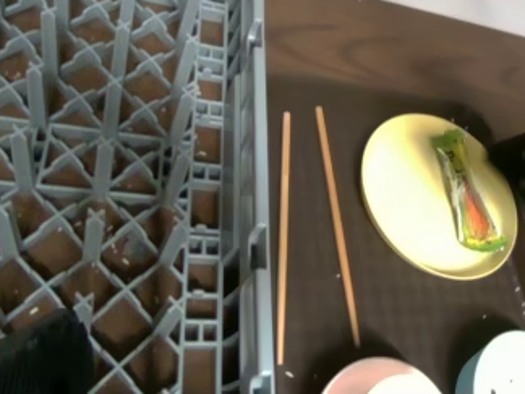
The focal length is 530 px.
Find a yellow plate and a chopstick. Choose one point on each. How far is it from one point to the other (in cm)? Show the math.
Yellow plate: at (402, 182), depth ~ 54.6 cm
Chopstick: at (323, 135), depth ~ 53.7 cm
Difference across the image ~ 9.5 cm
Depth difference = 54.6 - 53.7 = 0.9 cm
Total distance = sqrt(difference across the image**2 + depth difference**2) = sqrt(9.5**2 + 0.9**2) = 9.5 cm
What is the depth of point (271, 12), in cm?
60.6
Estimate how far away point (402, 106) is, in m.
0.603
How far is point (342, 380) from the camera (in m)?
0.381
